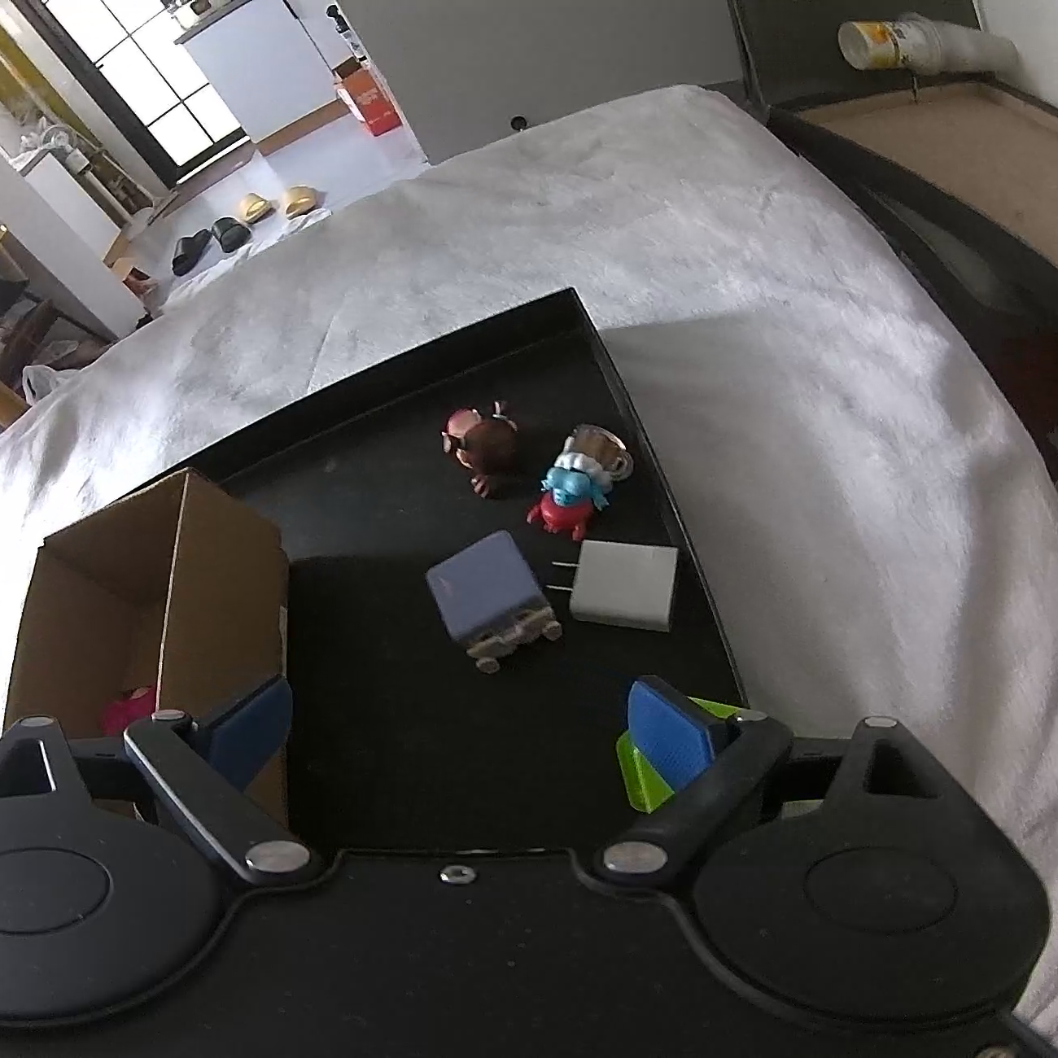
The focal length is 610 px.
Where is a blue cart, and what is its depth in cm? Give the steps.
Pixel: (490, 590)
Opposite edges: (446, 628), (537, 579)
Apparent size = sqrt((537 - 446)^2 + (628 - 579)^2) = 103 px
Actual size: about 4.6 cm
Distance = focal length * actual size / apparent size = 610 * 4.6 / 103 = 27.2 cm
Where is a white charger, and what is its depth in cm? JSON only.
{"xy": [624, 586], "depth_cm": 27.4}
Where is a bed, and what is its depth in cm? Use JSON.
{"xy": [726, 244], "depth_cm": 36.7}
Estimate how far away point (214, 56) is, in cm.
191.7
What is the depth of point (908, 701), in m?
0.200
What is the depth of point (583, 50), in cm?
117.8
